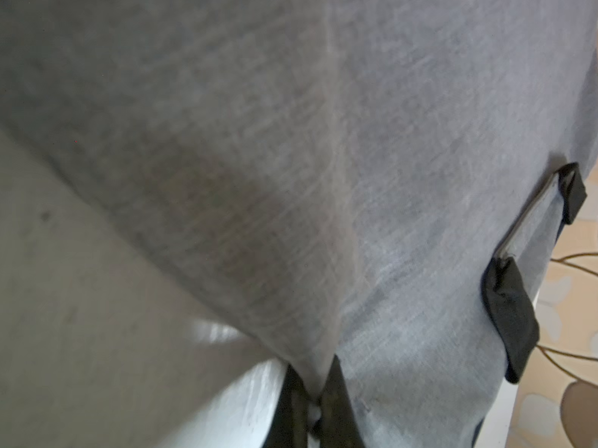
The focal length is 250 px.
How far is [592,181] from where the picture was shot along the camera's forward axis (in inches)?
15.28

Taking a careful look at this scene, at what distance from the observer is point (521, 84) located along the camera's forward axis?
0.445 ft

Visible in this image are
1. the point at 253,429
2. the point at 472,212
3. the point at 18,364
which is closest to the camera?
the point at 18,364

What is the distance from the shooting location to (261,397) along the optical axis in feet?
0.34

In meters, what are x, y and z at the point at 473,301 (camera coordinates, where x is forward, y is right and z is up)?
(0.171, 0.123, -0.051)

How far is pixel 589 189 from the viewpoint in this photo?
39.0 cm

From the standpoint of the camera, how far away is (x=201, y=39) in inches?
2.16

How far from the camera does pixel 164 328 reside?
0.08 metres

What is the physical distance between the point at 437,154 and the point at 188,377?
0.12 meters

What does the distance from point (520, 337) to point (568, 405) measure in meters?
0.32

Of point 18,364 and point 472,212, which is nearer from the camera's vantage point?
point 18,364

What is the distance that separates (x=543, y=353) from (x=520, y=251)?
35.5cm

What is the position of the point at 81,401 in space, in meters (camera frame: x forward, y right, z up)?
(0.070, -0.057, -0.044)

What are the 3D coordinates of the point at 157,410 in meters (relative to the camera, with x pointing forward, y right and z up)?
(0.081, -0.043, -0.054)

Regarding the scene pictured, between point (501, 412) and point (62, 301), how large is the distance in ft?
1.64

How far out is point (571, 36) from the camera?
0.17m

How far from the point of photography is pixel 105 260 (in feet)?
0.22

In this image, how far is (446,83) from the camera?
9.5cm

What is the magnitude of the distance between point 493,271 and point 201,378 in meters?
0.20

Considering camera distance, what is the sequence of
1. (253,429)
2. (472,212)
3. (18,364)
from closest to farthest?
(18,364), (253,429), (472,212)

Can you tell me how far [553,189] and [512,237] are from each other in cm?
8.5

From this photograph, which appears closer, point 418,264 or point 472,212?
point 418,264

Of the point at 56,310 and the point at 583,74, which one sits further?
the point at 583,74
